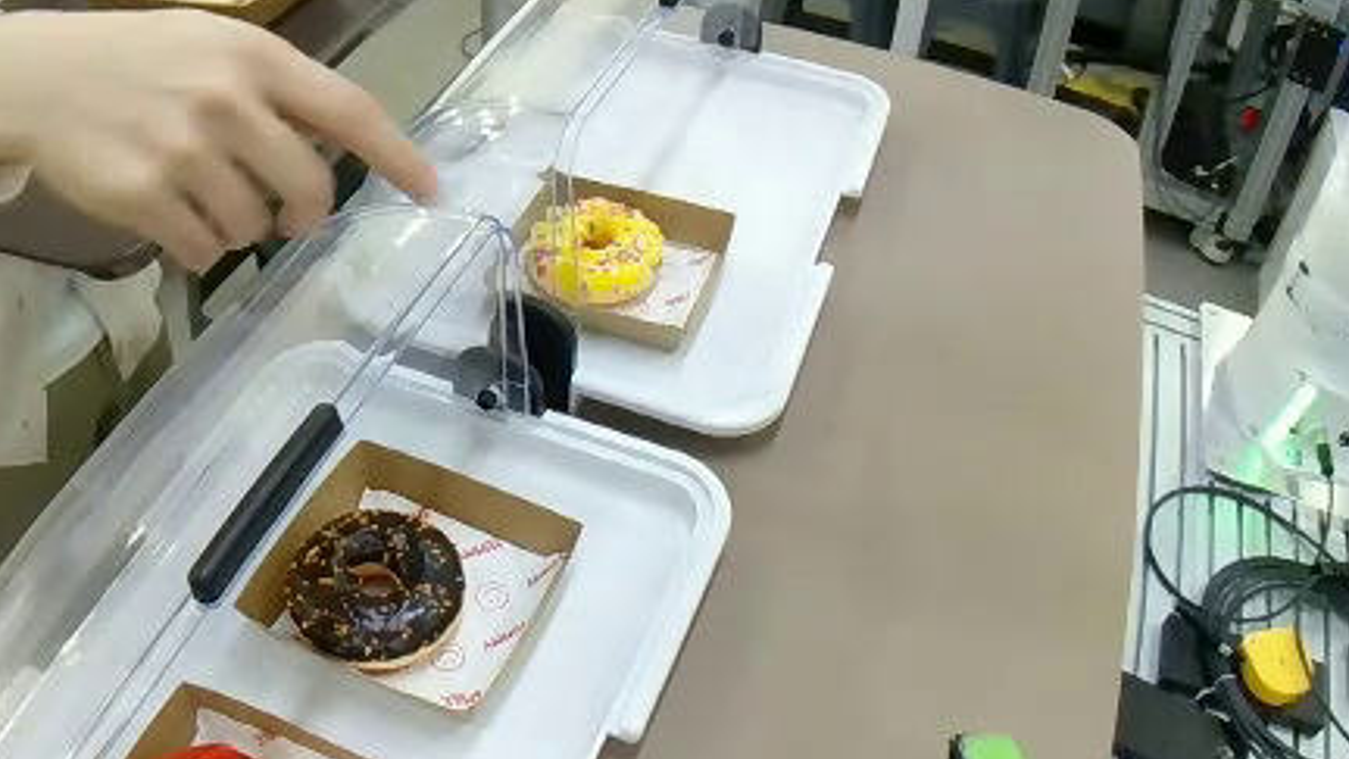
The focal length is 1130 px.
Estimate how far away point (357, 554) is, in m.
0.592
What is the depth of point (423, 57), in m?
2.546
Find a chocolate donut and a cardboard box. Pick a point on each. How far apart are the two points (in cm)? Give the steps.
Chocolate donut: pixel (373, 582), depth ≈ 58.1 cm
Cardboard box: pixel (685, 223), depth ≈ 79.6 cm
Difference in the image plane ≈ 30.2 cm
Depth difference = 79.6 − 58.1 = 21.5 cm
Distance = √(difference in the image plane² + depth difference²) = √(30.2² + 21.5²) = 37.1 cm
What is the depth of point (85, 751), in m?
0.343
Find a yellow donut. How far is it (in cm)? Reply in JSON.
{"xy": [594, 251], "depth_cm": 75.3}
